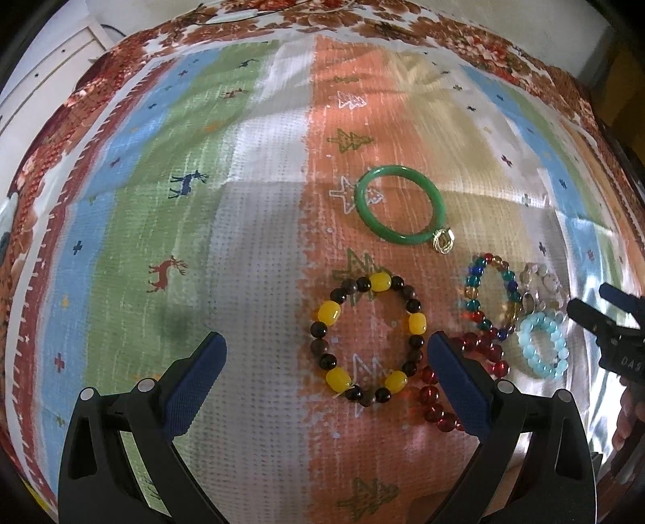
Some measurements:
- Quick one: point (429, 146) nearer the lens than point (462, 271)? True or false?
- false
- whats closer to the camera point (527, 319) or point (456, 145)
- point (527, 319)
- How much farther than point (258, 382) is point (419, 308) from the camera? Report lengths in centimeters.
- 2.4cm
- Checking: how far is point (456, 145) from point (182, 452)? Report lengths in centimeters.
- 36.3cm
